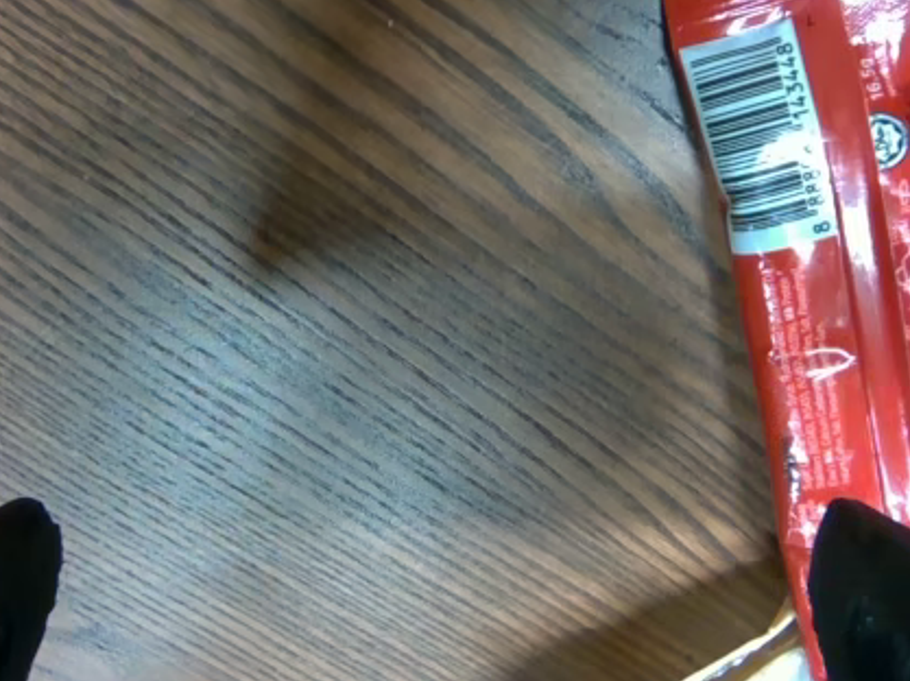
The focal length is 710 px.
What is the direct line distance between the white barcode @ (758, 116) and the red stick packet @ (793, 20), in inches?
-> 0.5in
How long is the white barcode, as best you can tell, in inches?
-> 1.3in
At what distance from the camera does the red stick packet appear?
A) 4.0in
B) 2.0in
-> A)
